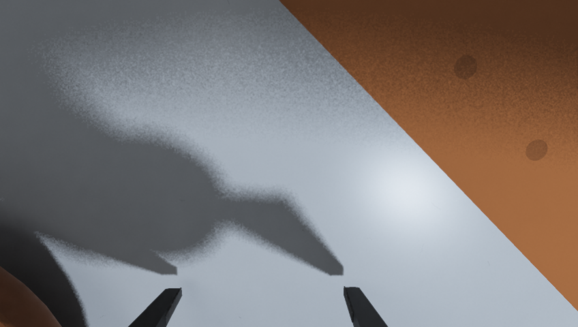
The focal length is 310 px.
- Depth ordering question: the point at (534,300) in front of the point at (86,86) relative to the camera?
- no
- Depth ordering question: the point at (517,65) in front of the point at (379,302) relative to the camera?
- yes
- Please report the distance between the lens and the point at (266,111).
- 143 mm
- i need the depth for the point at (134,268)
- 160 mm
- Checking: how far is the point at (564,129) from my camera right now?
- 146 mm
